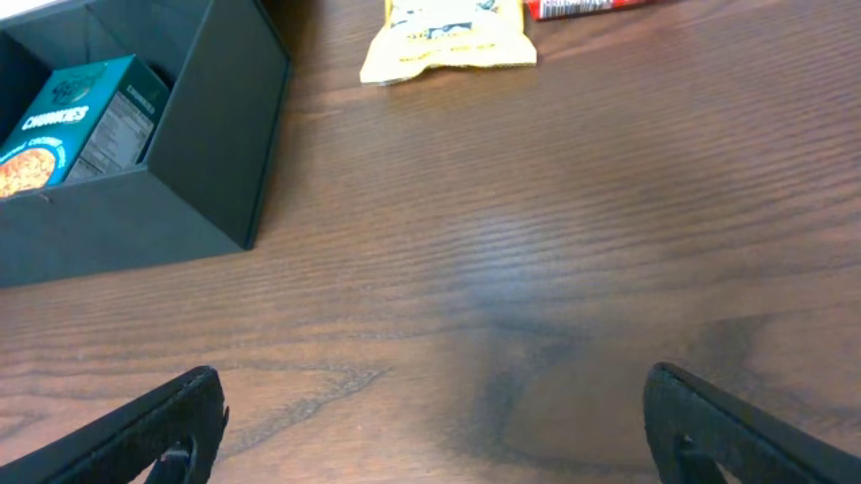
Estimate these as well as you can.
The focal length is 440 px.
> Across and up/down, how far is the teal carton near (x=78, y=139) from where the TCP is pointing (m)? Answer in a sentence.
Translate 0.23 metres left and 0.01 metres up.
> pointing at the yellow pack: required horizontal and vertical move
(in m) Answer in a sentence.
Jog 0.01 metres right and 0.08 metres up.
> How far back from the lens is the yellow pack (m)? Answer in a sentence.
It's 0.28 metres away.
> how far in front of the tool tip is the teal carton, along the approach
(in m) Tell me briefly.
0.21 metres ahead.
